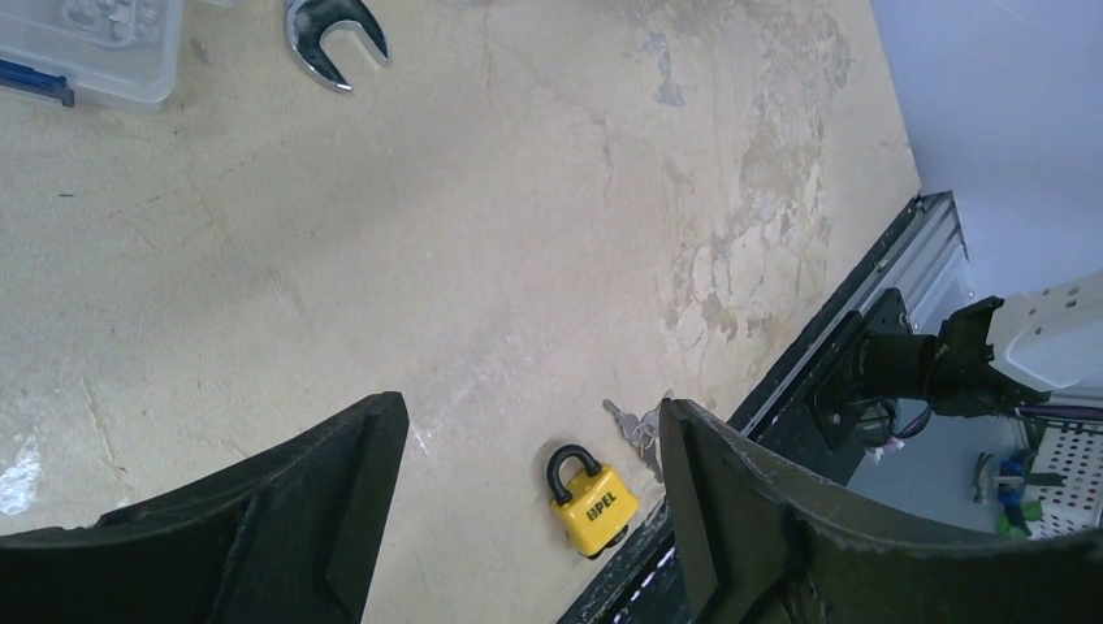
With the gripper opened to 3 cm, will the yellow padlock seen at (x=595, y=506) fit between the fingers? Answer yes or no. no
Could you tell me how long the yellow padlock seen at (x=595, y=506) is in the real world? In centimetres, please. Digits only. 6.8
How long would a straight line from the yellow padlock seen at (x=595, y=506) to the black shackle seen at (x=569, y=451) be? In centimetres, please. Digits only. 3.6
